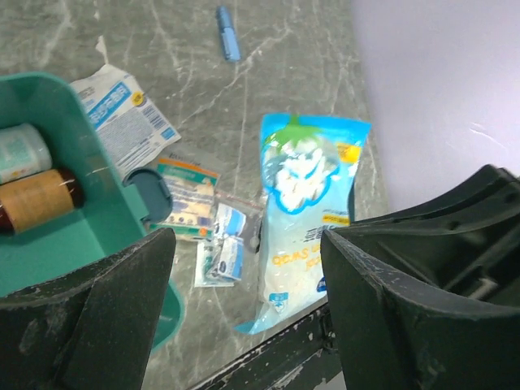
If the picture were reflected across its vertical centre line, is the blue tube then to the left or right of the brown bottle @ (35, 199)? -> left
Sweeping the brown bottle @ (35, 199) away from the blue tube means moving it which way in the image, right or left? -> left
